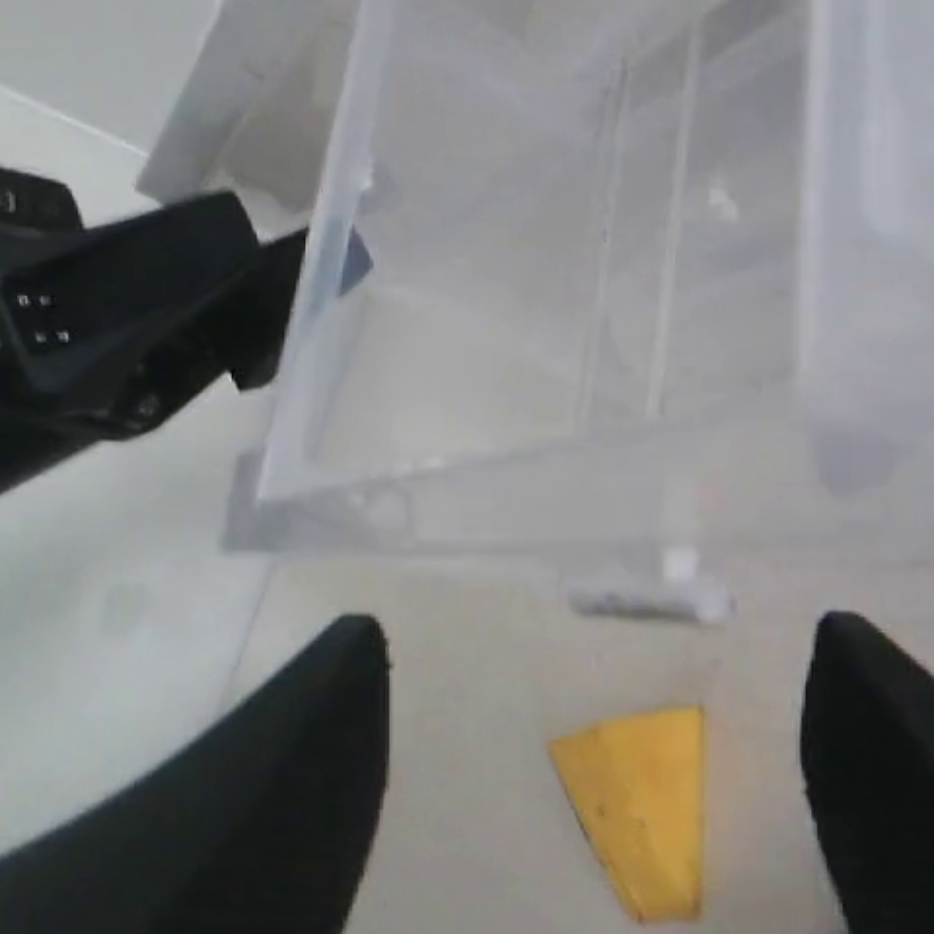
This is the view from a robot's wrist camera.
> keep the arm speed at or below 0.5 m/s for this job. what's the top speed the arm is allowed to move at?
the arm can go up to 0.5 m/s.
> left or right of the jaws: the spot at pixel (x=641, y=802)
right
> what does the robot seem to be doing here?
handling a clear plastic bin
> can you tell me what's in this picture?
a blurry view of a see-through plastic bin with a black robot arm at its left side, a yellow wedge-shaped piece and a small white marker-like thing on a pale surface, and dark gripper fingers at the bottom edge.
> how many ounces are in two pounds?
there are 32 ounces in two pounds.
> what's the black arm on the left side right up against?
it's right up against the side of a clear plastic bin.
